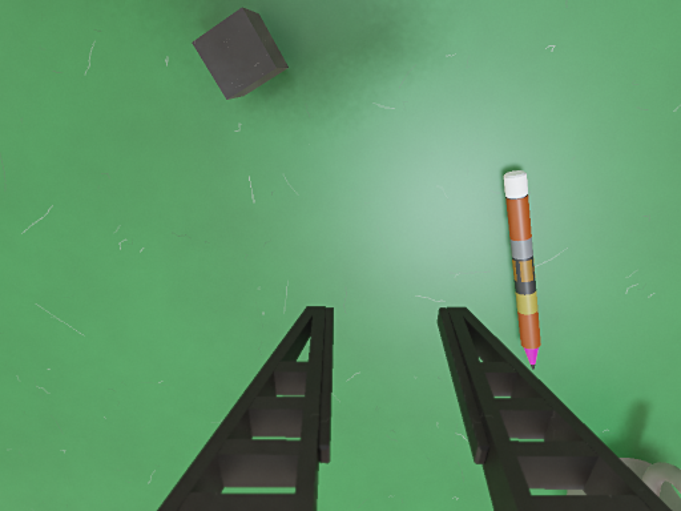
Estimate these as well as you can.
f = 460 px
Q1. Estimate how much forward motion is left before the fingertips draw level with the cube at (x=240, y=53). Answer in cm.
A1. 14.1cm

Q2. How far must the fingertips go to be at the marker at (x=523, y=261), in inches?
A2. 6.7in

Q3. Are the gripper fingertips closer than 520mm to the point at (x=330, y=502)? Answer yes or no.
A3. yes

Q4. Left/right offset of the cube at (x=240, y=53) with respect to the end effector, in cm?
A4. 5.7cm left

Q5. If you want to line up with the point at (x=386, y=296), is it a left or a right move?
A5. right

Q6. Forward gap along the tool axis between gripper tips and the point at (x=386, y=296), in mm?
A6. 141mm

